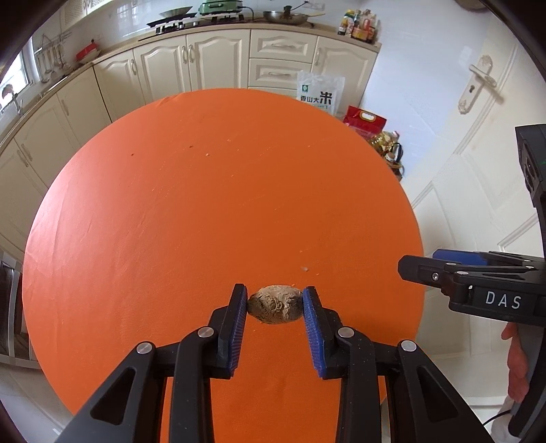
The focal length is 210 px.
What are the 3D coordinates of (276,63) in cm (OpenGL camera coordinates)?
(1.2, 109.7, -102.0)

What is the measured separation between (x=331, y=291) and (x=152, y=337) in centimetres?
17.2

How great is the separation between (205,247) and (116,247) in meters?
0.109

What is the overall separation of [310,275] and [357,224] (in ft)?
0.282

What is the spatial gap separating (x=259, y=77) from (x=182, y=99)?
1.089m

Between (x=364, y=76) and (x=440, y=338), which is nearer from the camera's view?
(x=440, y=338)

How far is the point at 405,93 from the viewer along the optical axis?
0.740 m

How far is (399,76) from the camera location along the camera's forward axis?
736mm

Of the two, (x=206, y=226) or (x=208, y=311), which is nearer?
(x=208, y=311)

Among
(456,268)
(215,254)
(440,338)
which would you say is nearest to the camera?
(456,268)

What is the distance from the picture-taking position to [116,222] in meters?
0.205

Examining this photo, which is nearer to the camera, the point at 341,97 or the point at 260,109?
the point at 260,109

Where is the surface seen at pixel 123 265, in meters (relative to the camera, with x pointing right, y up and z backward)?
(-0.159, -0.031, -0.182)

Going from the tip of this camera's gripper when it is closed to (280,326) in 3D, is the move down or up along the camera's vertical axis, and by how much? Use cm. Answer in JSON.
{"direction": "down", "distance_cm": 4.3}

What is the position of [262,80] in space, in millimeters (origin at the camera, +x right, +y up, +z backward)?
(-75, 1039, -1136)

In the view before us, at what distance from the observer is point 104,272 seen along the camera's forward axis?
0.573 feet

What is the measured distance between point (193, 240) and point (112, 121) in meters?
1.942

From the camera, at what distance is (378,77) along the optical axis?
0.936 m

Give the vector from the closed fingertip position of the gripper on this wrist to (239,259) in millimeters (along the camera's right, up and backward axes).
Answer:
(-33, 14, -69)

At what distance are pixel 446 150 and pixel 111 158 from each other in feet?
2.824

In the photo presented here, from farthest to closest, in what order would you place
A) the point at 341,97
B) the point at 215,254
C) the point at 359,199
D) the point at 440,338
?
1. the point at 341,97
2. the point at 440,338
3. the point at 359,199
4. the point at 215,254

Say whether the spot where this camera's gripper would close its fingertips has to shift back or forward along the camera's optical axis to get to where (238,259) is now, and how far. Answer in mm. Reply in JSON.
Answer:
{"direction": "forward", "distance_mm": 69}

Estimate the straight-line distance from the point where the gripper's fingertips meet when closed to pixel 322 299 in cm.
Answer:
7.6

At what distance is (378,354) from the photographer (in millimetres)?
67

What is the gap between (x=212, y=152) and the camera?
0.267 m

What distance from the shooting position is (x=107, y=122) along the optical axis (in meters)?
1.186

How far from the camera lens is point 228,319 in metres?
0.087
